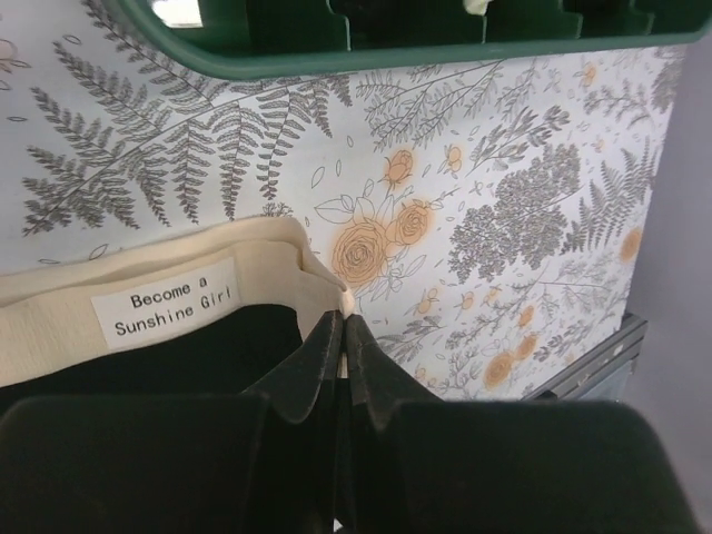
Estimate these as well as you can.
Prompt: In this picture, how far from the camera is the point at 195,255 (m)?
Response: 0.198

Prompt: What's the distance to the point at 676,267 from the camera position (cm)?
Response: 50.7

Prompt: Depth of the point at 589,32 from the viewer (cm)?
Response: 21.8

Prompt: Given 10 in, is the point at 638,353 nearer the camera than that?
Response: no

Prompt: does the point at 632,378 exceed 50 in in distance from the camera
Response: no

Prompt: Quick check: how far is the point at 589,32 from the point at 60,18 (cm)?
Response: 23.5

